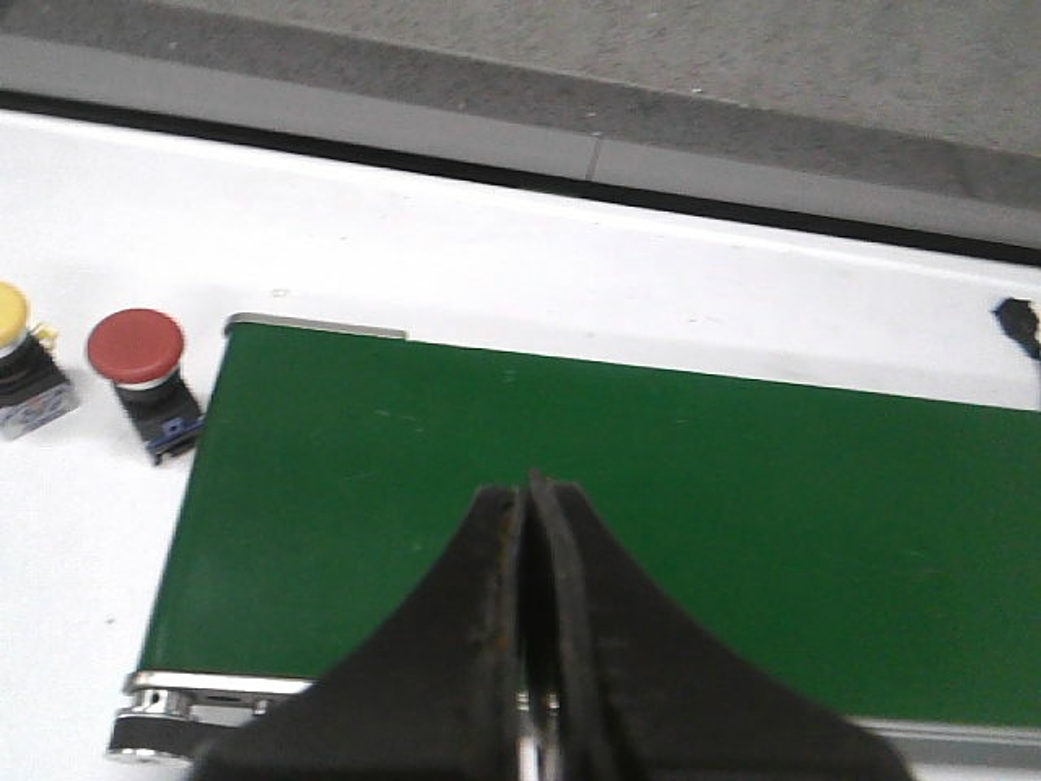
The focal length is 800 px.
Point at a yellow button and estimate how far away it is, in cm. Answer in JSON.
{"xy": [12, 301], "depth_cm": 33.9}
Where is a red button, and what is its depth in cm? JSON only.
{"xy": [135, 345], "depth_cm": 33.4}
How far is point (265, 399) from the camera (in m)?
0.336
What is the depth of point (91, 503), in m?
0.366
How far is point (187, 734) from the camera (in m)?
0.259
